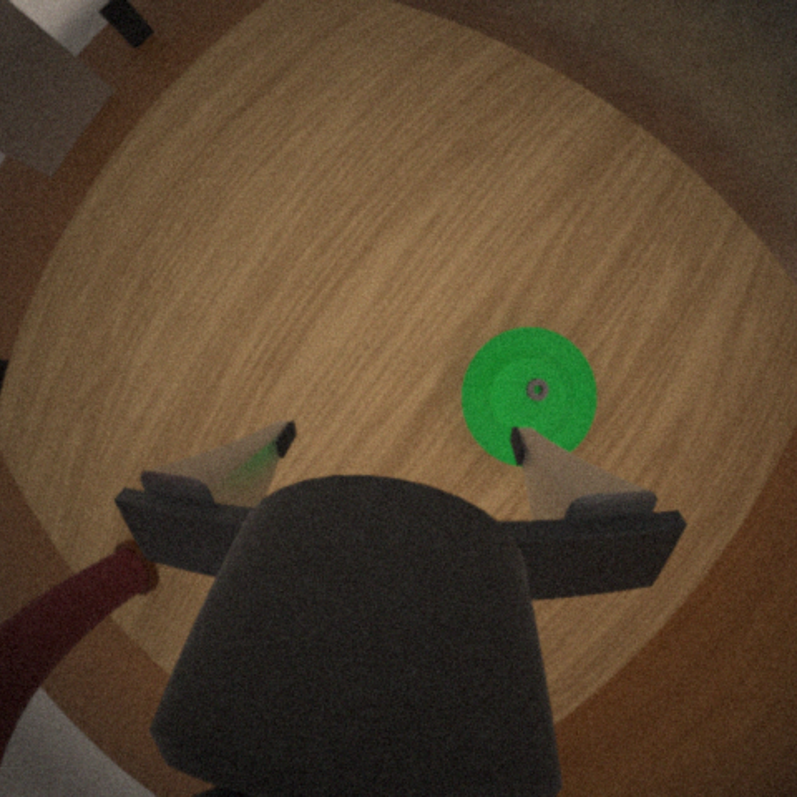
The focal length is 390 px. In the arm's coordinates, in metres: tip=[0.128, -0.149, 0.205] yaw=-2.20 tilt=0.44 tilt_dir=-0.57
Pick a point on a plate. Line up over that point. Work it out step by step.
Plate: at (508, 399)
Going straight down, the gripper lands at: (432, 402)
Error right in the image ≈ 0.083 m
Error up in the image ≈ 0.005 m
Image right, in the arm's axes = (cos(yaw), sin(yaw)) = (cos(-2.20), sin(-2.20)) = (-0.589, -0.808)
Image up, in the arm's axes = (-sin(yaw), cos(yaw)) = (0.808, -0.589)
Move = error right × image right + error up × image up = 0.083 × (-0.589, -0.808) + 0.005 × (0.808, -0.589) = (-0.045, -0.070) m
Target = tip + move = (0.128, -0.149) + (-0.045, -0.070) = (0.083, -0.219) m
Distance to move = √((-0.045)² + (-0.070)²) = 0.083 m
Lined up before the move (within 0.02 m)? 0.083 ≥ 0.02, so no
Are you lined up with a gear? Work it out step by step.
Gear: at (542, 392)
Going straight down, the gripper lands at: (432, 402)
Error right in the image ≈ 0.118 m
Error up in the image ≈ 0.013 m
Image right, in the arm's axes = (cos(yaw), sin(yaw)) = (cos(-2.20), sin(-2.20)) = (-0.589, -0.808)
Image up, in the arm's axes = (-sin(yaw), cos(yaw)) = (0.808, -0.589)
Move = error right × image right + error up × image up = 0.118 × (-0.589, -0.808) + 0.013 × (0.808, -0.589) = (-0.059, -0.103) m
Target = tip + move = (0.128, -0.149) + (-0.059, -0.103) = (0.069, -0.252) m
Distance to move = √((-0.059)² + (-0.103)²) = 0.119 m
Lined up (within 0.02 m)? 0.119 ≥ 0.02, so no
